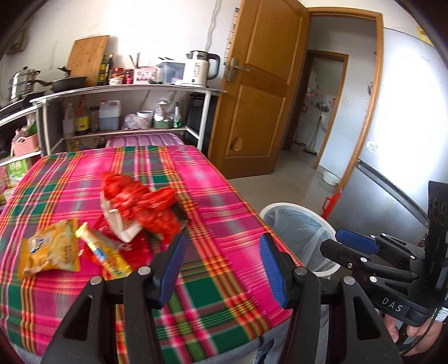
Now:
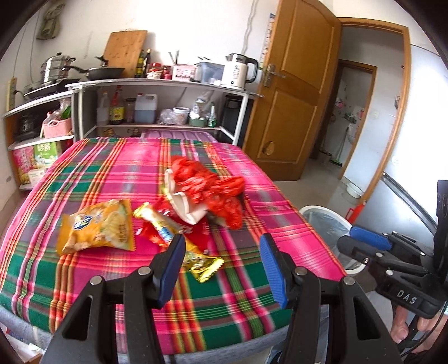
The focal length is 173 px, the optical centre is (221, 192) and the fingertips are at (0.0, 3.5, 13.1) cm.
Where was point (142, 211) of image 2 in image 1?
[81, 232]
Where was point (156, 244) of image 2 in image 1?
[96, 264]
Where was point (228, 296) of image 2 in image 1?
[166, 317]
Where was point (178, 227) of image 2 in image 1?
[116, 245]
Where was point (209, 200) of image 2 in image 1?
[139, 216]
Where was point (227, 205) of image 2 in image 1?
[159, 219]
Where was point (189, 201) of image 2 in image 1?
[122, 218]
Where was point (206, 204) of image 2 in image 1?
[137, 221]
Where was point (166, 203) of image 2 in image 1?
[105, 220]
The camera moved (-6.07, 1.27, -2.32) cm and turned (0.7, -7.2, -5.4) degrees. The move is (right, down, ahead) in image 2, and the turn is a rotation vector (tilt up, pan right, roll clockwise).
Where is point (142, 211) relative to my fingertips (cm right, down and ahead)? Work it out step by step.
Match in image 1: (81, 232)
Lens distortion: too large to triangulate
Depth by eye ≈ 20.7 cm
Right of the camera ≈ -10.3 cm
Down from the camera ≈ 2.5 cm
Offset = (right, down, depth) − fingertips = (-10.3, 2.5, 20.7) − (0.0, 3.5, 13.1) = (-10.3, -1.0, 7.6) cm
Would the fingertips close on that exact spot? no
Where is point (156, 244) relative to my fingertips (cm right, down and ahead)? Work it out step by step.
Match in image 1: (96, 264)
Lens distortion: too large to triangulate
Depth by eye ≈ 21.0 cm
Right of the camera ≈ -8.6 cm
Down from the camera ≈ 6.9 cm
Offset = (right, down, depth) − fingertips = (-8.6, 6.9, 21.0) − (0.0, 3.5, 13.1) = (-8.6, 3.4, 7.9) cm
Would the fingertips close on that exact spot? no
